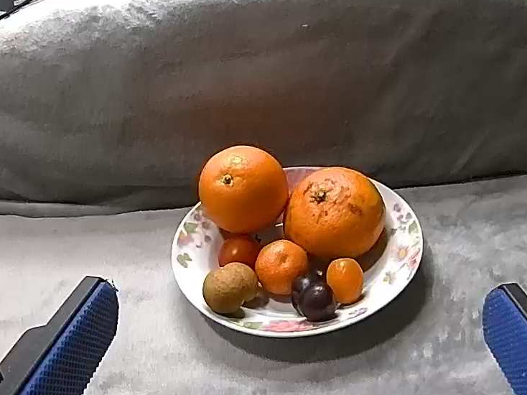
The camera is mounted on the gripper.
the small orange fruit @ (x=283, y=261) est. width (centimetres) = 2.9
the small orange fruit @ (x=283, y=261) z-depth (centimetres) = 28.7
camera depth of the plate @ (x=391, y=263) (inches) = 11.6
